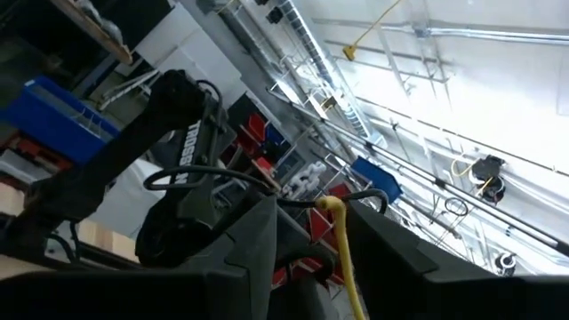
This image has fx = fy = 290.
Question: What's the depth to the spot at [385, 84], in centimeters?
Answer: 431.4 centimeters.

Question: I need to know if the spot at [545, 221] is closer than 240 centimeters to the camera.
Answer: No.

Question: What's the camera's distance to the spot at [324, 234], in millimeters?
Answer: 3053 millimeters.

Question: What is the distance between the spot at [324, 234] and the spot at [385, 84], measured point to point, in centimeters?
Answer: 255.2 centimeters.

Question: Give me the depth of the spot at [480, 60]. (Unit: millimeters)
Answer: 2810 millimeters.

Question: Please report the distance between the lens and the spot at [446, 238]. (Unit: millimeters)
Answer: 4735 millimeters.

